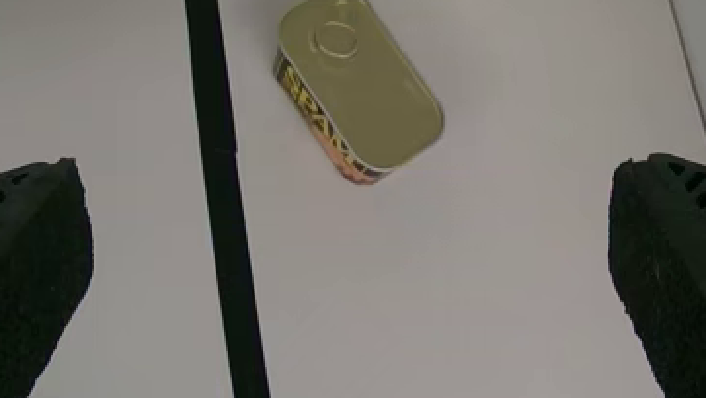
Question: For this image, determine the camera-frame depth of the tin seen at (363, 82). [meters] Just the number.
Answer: 0.401

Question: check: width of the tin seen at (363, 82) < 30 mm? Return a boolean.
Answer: false

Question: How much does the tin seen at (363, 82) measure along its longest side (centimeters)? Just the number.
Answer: 10.1

